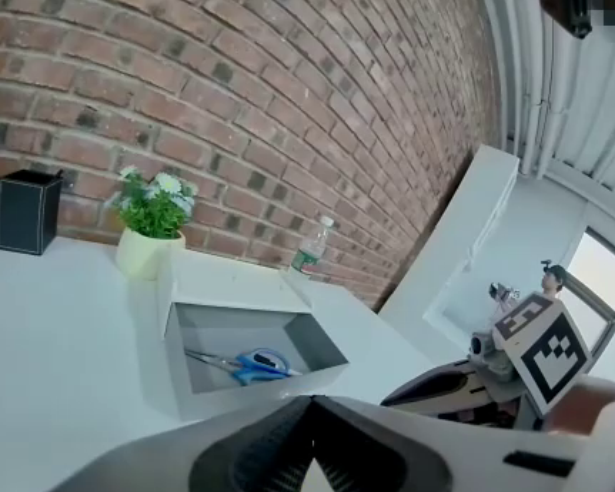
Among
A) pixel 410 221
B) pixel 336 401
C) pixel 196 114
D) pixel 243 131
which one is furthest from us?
pixel 410 221

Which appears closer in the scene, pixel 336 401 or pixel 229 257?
pixel 336 401

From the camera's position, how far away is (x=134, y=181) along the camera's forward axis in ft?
0.95

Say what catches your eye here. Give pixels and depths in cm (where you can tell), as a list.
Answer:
- black holder (27, 211)
- box (274, 381): 19.6 cm
- potted plant (153, 224): 32.1 cm

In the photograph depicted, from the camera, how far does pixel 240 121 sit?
1.444 ft

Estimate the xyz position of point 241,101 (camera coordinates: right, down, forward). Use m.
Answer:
(-0.136, -0.312, 0.421)

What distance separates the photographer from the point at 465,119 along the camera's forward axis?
1.01 metres

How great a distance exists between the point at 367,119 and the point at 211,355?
0.74 metres

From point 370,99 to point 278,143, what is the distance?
0.34 m

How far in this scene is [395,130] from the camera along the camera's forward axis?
29.00 inches

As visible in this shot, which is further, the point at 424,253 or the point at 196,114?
the point at 424,253

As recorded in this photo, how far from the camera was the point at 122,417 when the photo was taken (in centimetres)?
11.8

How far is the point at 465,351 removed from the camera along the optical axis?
3.116ft

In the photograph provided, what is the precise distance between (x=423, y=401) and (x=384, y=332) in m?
0.53

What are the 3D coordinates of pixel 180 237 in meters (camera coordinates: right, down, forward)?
(-0.246, -0.023, 0.386)

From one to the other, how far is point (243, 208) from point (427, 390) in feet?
1.72

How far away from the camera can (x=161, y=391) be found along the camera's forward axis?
6.57 inches

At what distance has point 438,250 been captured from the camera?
46.43 inches
